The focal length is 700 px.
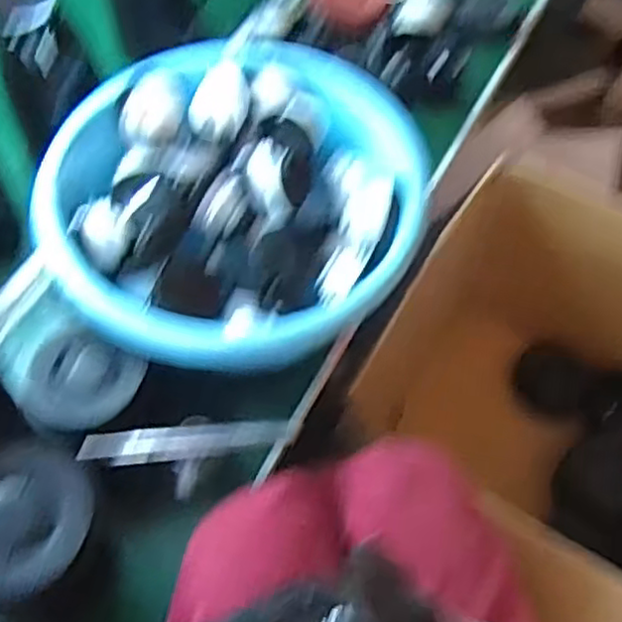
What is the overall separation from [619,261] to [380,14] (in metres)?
0.50

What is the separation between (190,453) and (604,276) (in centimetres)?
72.0

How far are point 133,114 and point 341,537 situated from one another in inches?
18.54

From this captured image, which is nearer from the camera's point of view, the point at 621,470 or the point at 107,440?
the point at 107,440

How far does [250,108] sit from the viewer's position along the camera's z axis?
733 millimetres

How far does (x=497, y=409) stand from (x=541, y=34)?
0.83 metres

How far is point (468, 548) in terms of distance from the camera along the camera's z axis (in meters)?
0.55

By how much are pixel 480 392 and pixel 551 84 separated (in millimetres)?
806

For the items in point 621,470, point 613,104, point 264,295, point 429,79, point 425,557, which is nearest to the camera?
point 425,557

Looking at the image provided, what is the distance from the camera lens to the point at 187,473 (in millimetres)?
667

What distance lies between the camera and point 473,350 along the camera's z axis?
1.13 m

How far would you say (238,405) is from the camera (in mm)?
692

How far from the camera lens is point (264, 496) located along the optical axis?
0.59 metres

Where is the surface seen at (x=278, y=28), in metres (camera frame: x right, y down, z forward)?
(-0.043, -0.367, 0.912)

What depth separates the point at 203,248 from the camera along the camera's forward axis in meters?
0.73

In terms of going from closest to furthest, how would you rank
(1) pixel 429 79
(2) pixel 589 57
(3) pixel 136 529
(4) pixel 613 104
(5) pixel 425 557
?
1. (5) pixel 425 557
2. (3) pixel 136 529
3. (1) pixel 429 79
4. (2) pixel 589 57
5. (4) pixel 613 104

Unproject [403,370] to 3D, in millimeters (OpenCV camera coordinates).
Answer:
(150, 97, 1141)

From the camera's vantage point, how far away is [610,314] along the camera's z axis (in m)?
1.07

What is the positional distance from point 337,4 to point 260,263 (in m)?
0.40

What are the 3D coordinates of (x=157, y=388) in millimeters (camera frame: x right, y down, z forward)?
(-145, 73, 648)

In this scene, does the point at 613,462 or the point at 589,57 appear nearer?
the point at 613,462

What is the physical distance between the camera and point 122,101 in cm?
71.8

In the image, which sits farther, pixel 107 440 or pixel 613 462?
pixel 613 462
